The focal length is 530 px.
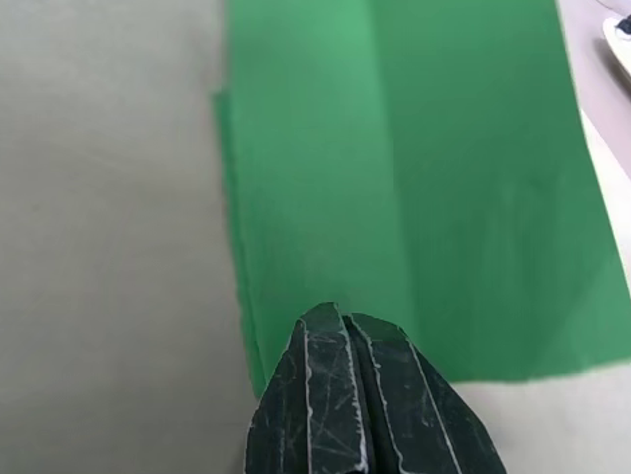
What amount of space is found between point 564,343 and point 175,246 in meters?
0.086

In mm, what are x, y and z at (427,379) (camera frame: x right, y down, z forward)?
(15, 20, 71)

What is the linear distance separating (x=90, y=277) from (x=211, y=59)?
69 mm

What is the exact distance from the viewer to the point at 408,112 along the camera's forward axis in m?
0.136

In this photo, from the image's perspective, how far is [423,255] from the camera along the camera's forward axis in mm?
120

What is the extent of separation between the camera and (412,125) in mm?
134

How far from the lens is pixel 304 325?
9.3 cm

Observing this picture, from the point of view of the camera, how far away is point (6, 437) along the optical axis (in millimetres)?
65

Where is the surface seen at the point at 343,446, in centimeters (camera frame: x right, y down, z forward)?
(0.3, 2.4, 6.0)

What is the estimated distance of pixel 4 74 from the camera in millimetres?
95

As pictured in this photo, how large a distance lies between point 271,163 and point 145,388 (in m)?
0.057

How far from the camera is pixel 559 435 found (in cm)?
11.5

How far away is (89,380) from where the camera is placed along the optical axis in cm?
7.4

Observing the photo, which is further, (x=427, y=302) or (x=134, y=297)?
(x=427, y=302)

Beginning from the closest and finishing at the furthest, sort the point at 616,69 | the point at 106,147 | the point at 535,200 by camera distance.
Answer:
the point at 106,147 → the point at 535,200 → the point at 616,69

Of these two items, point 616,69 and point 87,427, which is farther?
point 616,69

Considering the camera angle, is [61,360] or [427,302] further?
[427,302]

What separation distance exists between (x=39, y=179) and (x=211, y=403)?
0.047 meters

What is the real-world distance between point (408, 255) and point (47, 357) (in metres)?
0.075

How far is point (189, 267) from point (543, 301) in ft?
0.249

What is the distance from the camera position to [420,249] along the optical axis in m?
0.120

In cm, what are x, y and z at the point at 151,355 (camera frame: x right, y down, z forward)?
(-2.6, 1.9, 8.1)

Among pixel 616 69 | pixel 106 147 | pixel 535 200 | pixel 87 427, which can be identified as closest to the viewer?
pixel 87 427
